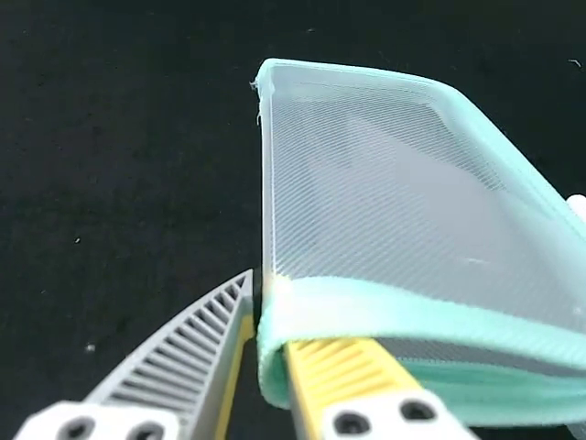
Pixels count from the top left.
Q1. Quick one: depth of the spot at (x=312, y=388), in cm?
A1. Approximately 8.4 cm.

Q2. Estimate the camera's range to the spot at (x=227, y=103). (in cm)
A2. 27.1 cm.

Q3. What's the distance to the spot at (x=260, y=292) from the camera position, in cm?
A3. Maybe 11.6 cm.

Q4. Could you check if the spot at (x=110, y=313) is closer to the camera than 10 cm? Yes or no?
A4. no

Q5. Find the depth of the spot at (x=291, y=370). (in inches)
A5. Depth: 3.7 in.

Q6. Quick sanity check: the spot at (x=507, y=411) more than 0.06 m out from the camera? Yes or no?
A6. yes

